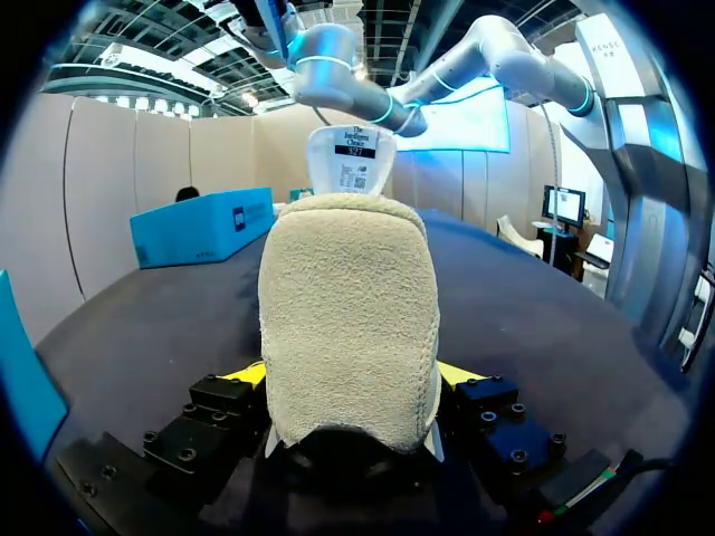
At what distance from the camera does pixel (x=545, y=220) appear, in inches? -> 77.5 inches
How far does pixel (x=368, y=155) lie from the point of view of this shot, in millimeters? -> 177 millimeters
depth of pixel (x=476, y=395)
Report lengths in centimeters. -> 6.3 centimeters
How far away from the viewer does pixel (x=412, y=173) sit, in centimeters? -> 208.6 centimeters
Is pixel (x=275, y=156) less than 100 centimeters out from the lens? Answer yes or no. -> No
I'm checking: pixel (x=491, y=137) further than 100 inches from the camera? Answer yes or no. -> No
